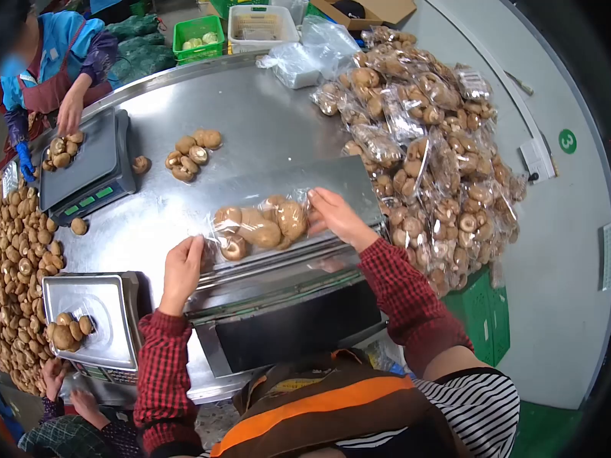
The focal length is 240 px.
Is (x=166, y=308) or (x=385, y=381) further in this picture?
(x=166, y=308)

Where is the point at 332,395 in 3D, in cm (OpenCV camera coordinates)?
(3.5, 19.2, 22.0)

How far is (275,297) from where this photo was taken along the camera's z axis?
463 mm

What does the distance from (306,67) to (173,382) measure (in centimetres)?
91.6

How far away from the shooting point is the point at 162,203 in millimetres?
424

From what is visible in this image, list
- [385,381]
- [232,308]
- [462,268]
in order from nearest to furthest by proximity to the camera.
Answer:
[385,381] < [232,308] < [462,268]

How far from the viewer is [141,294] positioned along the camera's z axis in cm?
49.8

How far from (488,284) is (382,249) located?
932 millimetres

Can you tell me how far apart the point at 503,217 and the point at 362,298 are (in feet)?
1.738

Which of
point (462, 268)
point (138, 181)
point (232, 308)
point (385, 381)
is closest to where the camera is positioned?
point (385, 381)

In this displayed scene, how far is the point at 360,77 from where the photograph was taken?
23.16 inches

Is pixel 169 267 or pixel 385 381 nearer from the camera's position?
pixel 385 381

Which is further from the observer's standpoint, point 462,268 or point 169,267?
point 462,268

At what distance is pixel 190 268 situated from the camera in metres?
0.345

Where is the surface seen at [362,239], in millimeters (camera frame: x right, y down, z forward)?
(102, 18, 411)

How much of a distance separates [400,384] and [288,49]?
1.003m

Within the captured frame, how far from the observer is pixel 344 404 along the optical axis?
19.7 centimetres

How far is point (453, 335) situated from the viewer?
0.269m

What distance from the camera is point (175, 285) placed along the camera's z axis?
31.8 cm

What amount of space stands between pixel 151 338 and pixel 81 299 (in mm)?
352

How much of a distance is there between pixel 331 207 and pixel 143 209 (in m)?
0.533

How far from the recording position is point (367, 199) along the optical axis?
539mm

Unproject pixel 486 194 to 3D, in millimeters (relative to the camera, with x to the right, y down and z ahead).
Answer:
(486, -85, 480)
